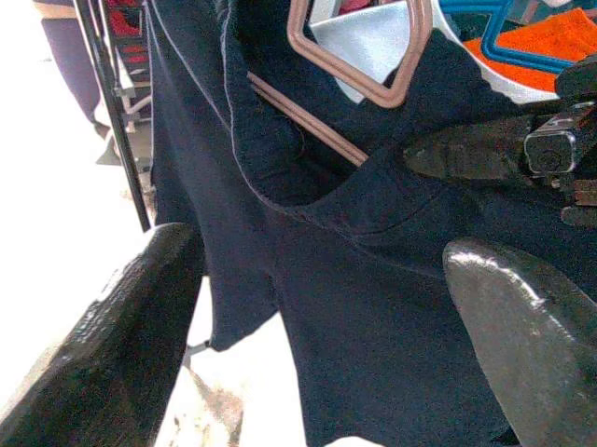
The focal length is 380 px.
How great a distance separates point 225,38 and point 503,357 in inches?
7.53

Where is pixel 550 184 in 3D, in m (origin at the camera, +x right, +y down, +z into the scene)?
(0.084, -0.012, 0.124)

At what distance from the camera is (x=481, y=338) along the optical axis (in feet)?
0.279

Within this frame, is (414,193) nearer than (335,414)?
Yes

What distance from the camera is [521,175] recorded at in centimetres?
12.9

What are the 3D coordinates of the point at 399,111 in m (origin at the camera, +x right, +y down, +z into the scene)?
(0.047, -0.053, 0.179)

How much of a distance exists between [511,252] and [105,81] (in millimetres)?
752

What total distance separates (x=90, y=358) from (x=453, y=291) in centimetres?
8.3

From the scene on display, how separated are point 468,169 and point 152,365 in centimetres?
12.9

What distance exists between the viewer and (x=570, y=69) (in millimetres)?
118

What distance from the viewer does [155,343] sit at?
7.0 cm

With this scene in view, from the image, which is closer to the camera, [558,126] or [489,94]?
[558,126]

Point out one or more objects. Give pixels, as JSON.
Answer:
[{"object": "beige hanger", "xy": [359, 78]}]

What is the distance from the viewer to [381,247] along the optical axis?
0.200 metres

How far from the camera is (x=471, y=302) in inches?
3.50

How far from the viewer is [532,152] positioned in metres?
0.119

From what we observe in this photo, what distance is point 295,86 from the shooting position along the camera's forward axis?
219 millimetres

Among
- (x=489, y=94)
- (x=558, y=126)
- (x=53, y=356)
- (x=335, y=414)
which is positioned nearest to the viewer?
(x=53, y=356)
